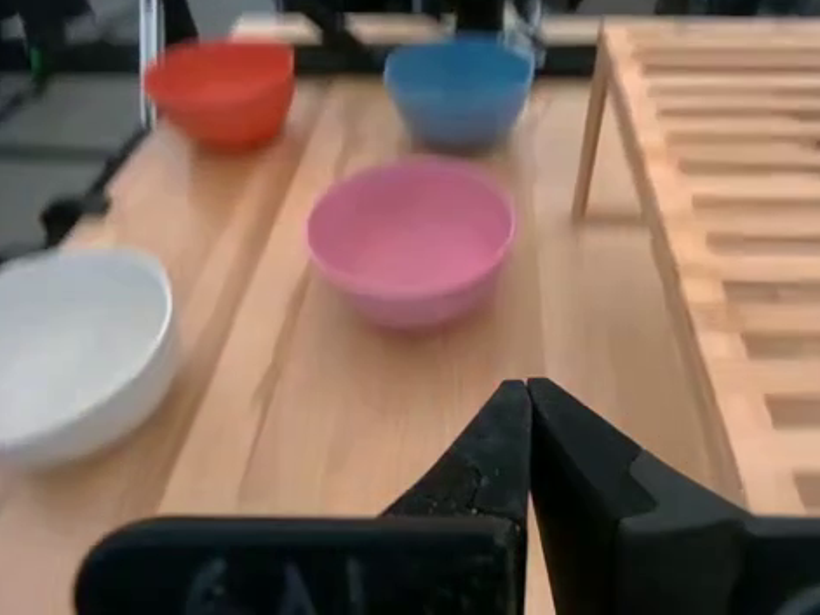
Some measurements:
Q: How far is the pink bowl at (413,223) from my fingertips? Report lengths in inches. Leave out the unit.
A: 15
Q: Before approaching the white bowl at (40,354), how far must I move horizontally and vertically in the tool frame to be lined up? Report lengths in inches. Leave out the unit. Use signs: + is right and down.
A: (-12, 4)
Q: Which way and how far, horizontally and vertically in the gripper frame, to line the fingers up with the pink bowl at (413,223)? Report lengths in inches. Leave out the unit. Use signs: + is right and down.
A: (-2, 2)
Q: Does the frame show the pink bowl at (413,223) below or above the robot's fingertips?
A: above
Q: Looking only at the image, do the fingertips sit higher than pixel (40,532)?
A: yes
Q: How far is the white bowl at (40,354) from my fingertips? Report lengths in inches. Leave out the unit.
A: 16
